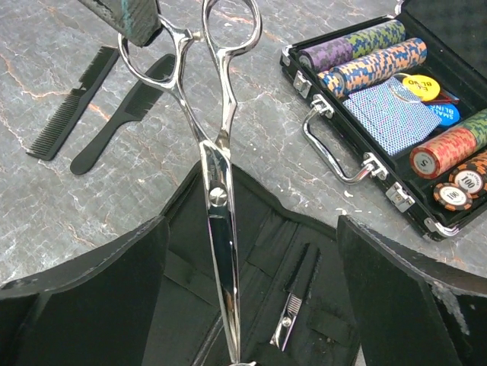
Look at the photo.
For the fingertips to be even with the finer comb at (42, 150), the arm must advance 16.8 centimeters.
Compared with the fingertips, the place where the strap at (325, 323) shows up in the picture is lower.
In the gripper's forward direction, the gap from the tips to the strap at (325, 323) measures 0.5 centimeters.
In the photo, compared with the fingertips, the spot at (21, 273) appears lower.
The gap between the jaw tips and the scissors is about 2.9 centimeters.
